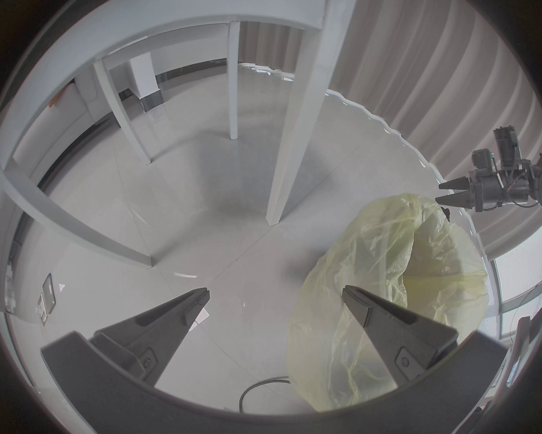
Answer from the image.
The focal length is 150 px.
farther item, point column 359, row 131 vs point column 270, row 264	point column 359, row 131
nearer the camera, point column 288, row 142 or point column 211, row 164	point column 288, row 142
point column 211, row 325 distance from viewpoint	25.3 cm
point column 359, row 131 / point column 270, row 264 distance	88.4 cm
point column 211, row 325 ↔ point column 288, row 142 distance	36.4 cm
